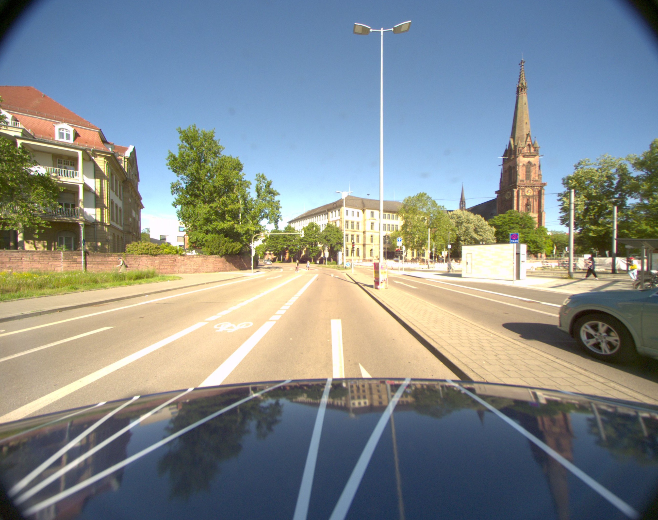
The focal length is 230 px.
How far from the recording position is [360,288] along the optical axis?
41.7ft

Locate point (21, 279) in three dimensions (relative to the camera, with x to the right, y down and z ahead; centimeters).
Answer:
(-1519, 84, 1137)

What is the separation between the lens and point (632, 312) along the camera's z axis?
10.3 ft

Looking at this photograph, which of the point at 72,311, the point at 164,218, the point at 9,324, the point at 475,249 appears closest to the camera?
the point at 9,324

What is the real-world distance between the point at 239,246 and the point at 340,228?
140ft

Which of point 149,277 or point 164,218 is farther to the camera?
point 164,218

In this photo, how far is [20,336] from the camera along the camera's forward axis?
5.71 metres

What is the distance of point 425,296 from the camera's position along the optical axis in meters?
10.1

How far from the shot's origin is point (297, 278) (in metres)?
22.0

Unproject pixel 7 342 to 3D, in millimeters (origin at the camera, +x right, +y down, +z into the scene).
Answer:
(-7351, 1824, 5271)

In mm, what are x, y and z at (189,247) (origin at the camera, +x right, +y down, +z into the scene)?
(-34410, -3568, 56339)

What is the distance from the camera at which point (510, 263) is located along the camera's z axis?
17.2 meters

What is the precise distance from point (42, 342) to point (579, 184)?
6624cm

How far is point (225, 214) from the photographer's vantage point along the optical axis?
108 feet

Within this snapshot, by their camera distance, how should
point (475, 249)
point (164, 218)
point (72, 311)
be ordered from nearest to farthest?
1. point (72, 311)
2. point (475, 249)
3. point (164, 218)

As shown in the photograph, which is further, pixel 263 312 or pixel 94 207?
pixel 94 207

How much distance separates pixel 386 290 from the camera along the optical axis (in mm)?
11065

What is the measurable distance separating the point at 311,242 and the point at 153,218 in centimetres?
5063

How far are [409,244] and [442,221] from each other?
13.5 meters

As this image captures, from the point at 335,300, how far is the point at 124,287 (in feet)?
43.3

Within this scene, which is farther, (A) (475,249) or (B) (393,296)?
(A) (475,249)

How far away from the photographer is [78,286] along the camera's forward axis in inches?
503

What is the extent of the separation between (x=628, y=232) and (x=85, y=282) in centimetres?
6390
